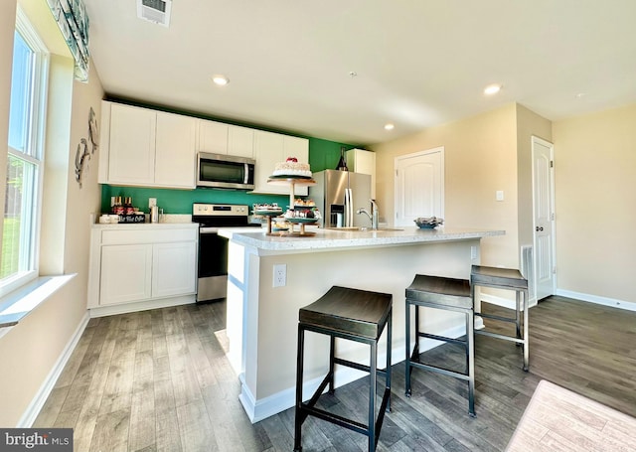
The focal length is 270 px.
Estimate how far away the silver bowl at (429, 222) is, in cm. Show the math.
Edge pixels: (414, 223), (444, 221)
True span ≈ 26.8 cm
Apparent span = √((444 − 414)² + (223 − 221)²) = 30 px
Depth = focal length × true span ÷ apparent span = 270 × 26.8 ÷ 30 = 241.2 cm
